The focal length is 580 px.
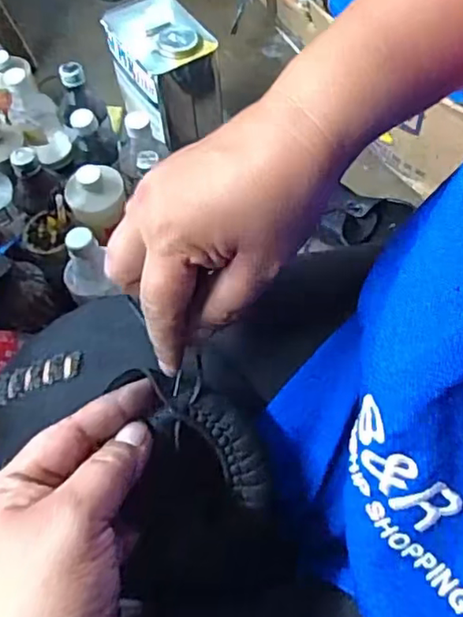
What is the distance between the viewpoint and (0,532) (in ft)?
0.80

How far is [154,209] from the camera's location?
0.25 meters

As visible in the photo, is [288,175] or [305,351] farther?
[305,351]

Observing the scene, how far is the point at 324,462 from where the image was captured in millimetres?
323

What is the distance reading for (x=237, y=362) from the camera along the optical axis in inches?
12.71

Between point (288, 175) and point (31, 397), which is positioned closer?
point (288, 175)

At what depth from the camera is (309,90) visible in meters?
0.24

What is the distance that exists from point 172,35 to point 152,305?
1.932ft

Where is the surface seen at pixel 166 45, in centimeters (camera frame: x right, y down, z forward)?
(-8.7, -35.0, 72.5)

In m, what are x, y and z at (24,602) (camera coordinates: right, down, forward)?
(-0.065, 0.089, 0.224)

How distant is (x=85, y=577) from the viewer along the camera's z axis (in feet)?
0.76

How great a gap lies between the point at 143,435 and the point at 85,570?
0.07 meters

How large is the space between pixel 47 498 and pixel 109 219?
1.840ft

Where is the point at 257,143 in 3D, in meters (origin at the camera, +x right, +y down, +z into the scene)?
(0.011, -0.073, 0.244)

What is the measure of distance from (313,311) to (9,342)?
0.47 metres

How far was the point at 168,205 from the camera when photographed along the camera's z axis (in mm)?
248

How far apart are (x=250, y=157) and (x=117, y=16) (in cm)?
65.0

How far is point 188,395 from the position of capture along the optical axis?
301 millimetres

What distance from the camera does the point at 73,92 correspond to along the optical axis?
0.81m
